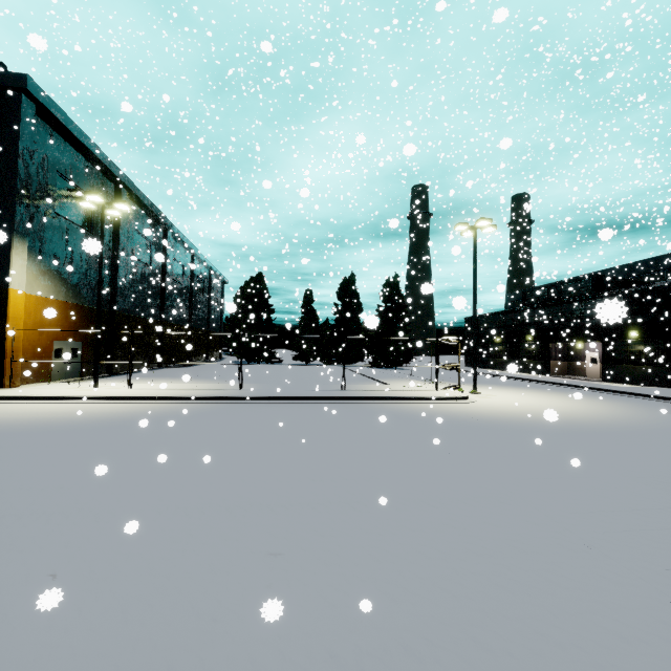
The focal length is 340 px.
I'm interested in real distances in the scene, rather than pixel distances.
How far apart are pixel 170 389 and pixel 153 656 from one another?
647 inches

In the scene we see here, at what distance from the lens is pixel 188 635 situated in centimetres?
296

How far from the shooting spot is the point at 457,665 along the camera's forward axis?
8.96 feet

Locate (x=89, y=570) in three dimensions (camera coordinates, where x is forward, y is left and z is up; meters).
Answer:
(3.78, 2.77, -2.65)

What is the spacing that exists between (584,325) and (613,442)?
87.9 ft

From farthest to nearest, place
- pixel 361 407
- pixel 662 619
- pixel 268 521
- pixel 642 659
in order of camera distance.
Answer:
pixel 361 407, pixel 268 521, pixel 662 619, pixel 642 659

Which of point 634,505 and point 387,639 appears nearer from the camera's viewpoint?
point 387,639

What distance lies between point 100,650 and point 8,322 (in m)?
20.1

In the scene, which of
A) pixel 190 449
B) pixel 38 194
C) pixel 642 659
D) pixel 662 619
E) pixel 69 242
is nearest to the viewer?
pixel 642 659

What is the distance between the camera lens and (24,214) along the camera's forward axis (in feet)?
57.1

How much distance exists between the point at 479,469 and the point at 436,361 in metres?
12.5

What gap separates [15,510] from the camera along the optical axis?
5137mm

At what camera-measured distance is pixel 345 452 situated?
27.3 ft

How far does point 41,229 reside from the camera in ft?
63.1

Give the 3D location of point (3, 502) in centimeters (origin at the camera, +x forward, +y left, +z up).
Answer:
(536, 530, -267)

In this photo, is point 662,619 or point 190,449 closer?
point 662,619

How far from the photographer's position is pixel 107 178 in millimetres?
25734

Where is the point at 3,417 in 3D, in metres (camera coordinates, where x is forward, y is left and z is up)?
(11.41, 11.29, -2.80)

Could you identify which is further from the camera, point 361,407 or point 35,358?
point 35,358

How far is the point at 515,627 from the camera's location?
10.2 feet

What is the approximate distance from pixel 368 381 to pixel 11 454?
2087 centimetres

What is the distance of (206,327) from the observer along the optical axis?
2197 inches

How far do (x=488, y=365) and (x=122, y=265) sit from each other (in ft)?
145
